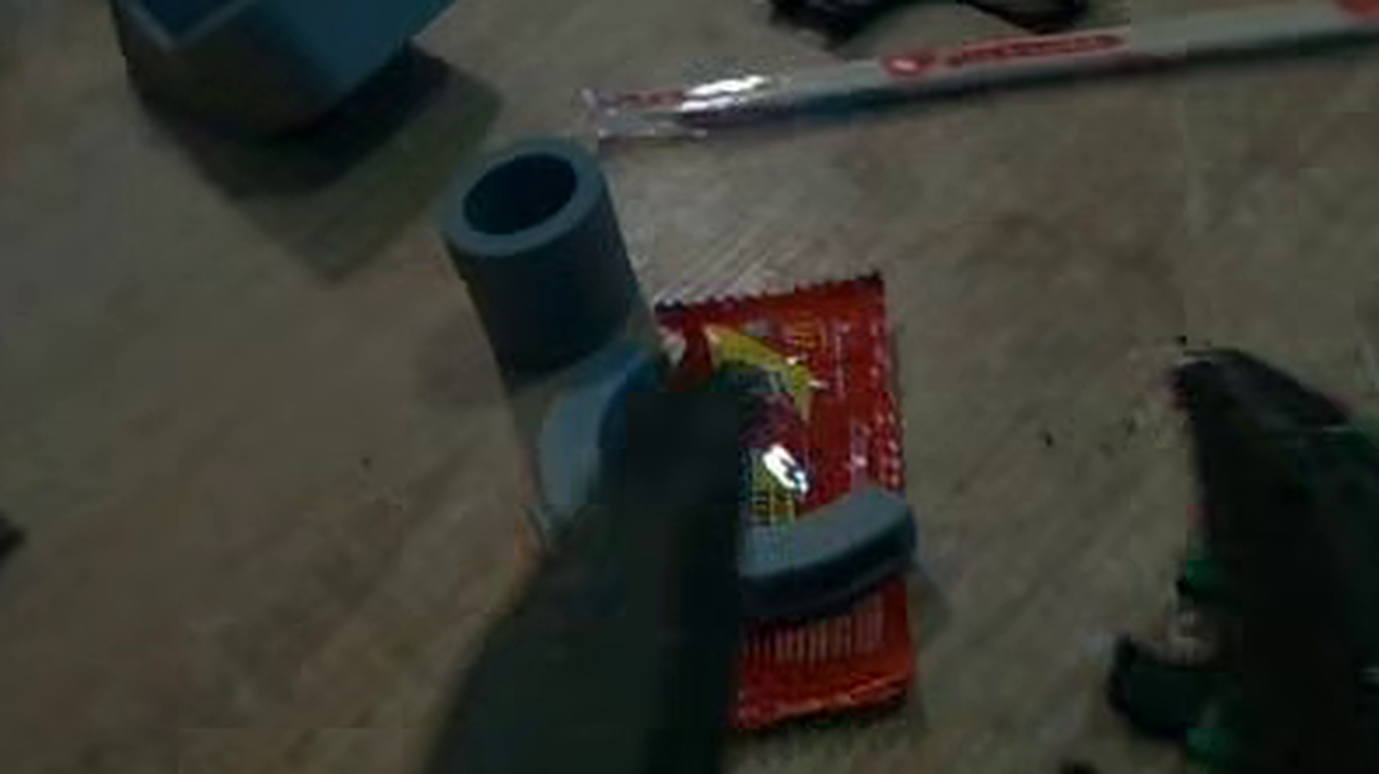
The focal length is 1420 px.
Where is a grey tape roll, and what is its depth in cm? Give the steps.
Position in the image: (526, 222)
Edges: (468, 286), (614, 220)
Size in pixels = sqrt((614 - 468)^2 + (286 - 220)^2) = 160 px
Real size: about 2.6 cm
Depth = focal length * real size / size in pixels = 1420 * 2.6 / 160 = 23.1 cm
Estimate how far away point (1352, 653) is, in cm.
7.8
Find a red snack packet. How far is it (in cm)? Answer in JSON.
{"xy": [838, 663], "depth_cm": 18.8}
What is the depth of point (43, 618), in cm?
22.4
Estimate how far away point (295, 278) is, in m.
0.274
